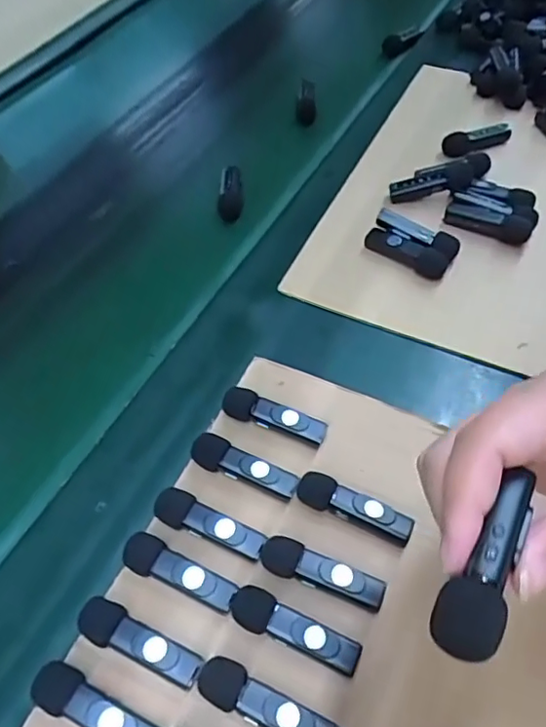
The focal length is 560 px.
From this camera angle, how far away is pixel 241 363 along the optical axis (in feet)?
1.23

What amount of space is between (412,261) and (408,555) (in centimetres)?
21.6

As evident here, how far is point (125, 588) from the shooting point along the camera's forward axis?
29.2 cm

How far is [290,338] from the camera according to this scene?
1.264 ft

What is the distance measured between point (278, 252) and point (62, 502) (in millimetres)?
249

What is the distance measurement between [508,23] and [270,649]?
619 millimetres

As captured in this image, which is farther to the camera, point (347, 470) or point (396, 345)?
point (396, 345)

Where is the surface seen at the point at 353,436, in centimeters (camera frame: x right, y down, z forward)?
(4.9, 4.5, 34.5)

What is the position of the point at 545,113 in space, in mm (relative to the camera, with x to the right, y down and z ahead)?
(254, -233, 523)

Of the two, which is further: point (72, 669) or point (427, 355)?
point (427, 355)

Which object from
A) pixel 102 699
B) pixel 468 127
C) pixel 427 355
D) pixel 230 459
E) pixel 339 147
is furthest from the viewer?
pixel 468 127

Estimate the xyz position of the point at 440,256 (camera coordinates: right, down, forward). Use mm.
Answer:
(121, -77, 407)

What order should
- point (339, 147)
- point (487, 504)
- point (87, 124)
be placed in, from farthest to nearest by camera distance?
point (87, 124) > point (339, 147) > point (487, 504)

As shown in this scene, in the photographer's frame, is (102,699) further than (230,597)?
No

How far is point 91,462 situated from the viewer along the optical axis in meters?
0.35

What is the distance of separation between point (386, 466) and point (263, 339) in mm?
119

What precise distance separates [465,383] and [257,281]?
0.558 ft

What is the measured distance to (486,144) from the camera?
0.50m

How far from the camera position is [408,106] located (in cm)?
61.5

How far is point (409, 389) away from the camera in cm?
35.8

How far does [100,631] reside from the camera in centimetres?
27.1

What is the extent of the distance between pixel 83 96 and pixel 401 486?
3.266 ft

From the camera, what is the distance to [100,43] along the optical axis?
96.6 cm
